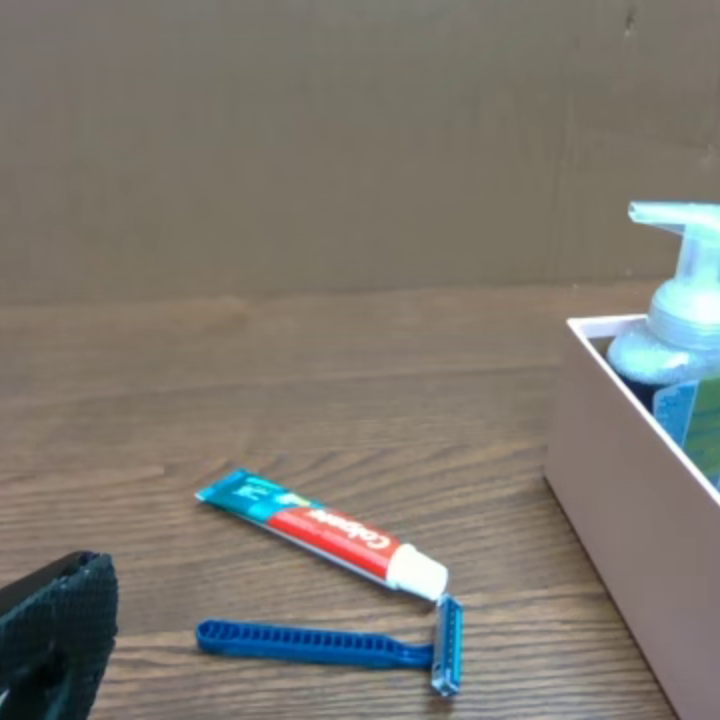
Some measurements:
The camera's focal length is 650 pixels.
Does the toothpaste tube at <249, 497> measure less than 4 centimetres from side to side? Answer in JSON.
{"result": true}
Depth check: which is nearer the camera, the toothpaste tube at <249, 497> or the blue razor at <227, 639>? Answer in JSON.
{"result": "blue razor"}
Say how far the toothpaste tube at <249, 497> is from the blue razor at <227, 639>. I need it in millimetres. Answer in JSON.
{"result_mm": 87}
